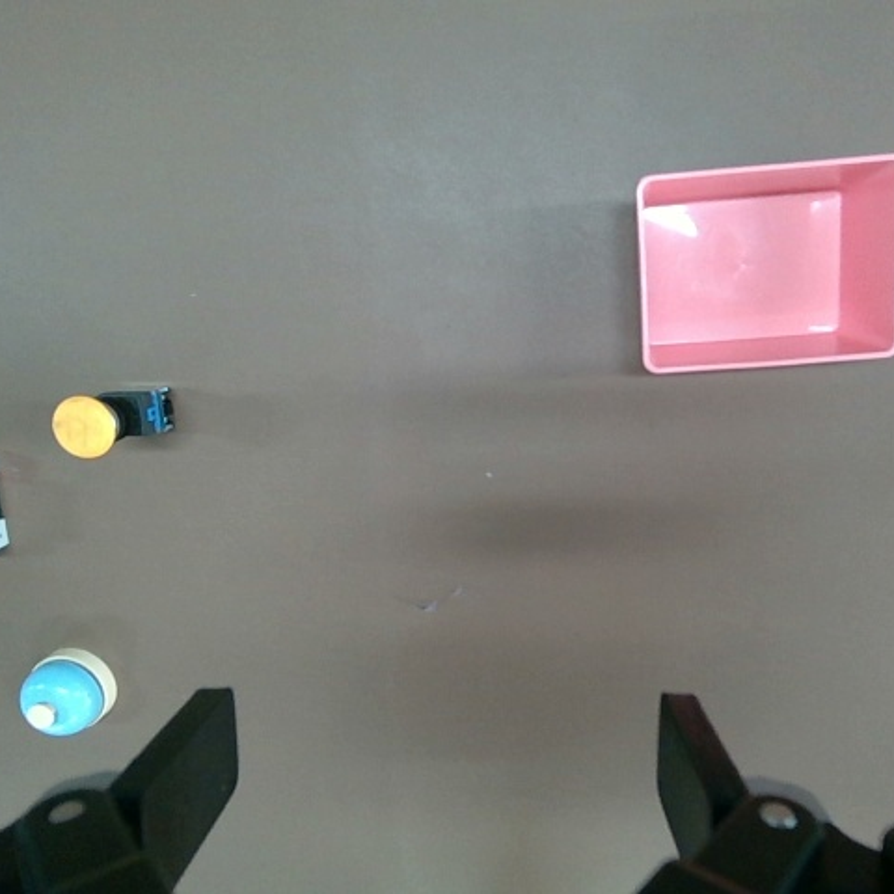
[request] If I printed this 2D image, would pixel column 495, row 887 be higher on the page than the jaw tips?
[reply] no
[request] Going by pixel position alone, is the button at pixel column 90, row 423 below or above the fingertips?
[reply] above
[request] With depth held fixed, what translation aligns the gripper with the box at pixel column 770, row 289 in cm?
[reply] 18.8 centimeters to the right and 12.8 centimeters up
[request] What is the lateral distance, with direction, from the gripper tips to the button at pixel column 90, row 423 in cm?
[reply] 24.0 centimeters to the left
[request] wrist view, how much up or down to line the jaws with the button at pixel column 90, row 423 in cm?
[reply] 4.3 centimeters up
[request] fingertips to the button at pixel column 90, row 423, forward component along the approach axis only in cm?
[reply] ~28.5 centimeters
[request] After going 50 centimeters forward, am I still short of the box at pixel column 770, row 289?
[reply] no
